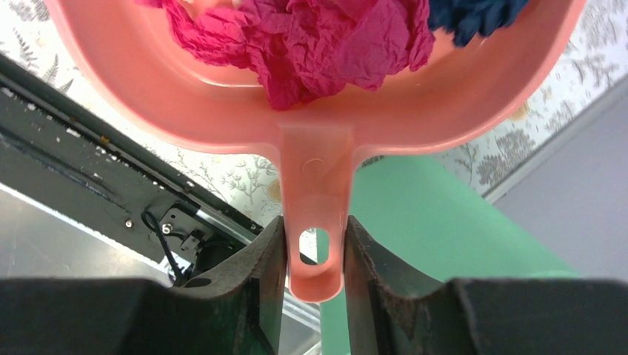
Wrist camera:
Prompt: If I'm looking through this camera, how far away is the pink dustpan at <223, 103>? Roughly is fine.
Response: 113 mm

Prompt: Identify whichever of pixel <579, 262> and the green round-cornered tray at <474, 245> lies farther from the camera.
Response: Pixel <579, 262>

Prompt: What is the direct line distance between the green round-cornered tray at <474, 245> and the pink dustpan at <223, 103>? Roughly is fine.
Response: 210 mm

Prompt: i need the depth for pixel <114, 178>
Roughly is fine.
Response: 417 mm

